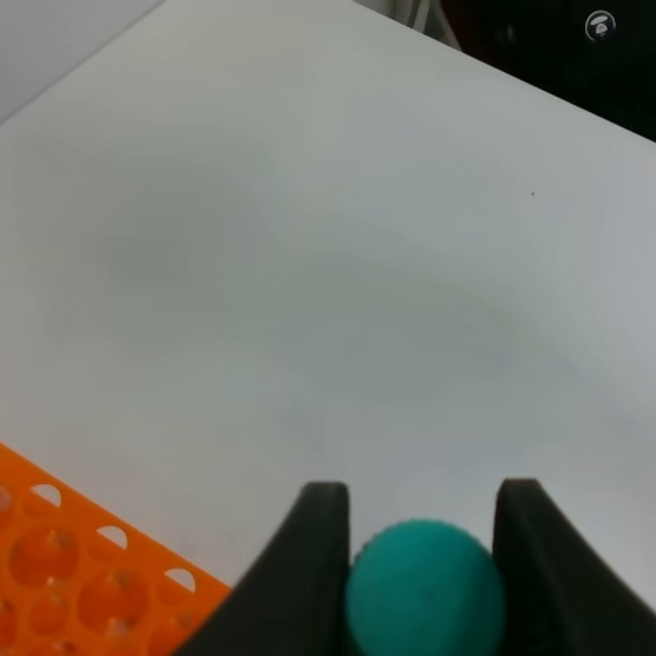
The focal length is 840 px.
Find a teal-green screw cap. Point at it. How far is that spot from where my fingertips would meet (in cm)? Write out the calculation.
Where the fingertips would meet: at (422, 541), depth ≈ 12.4 cm
Teal-green screw cap: at (424, 588), depth ≈ 10.4 cm
Forward = object depth - fingertip depth = 10.4 - 12.4 = -2.0 cm
Right of the fingertips ≈ 0.0 cm
Down from the fingertips ≈ 0.1 cm
Distance = sqrt(forward^2 + right^2 + down^2) = sqrt((-2.0)^2 + 0.0^2 + 0.1^2) = 2.0 cm
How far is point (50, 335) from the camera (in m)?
0.454
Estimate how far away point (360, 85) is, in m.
0.616
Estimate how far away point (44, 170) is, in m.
0.523
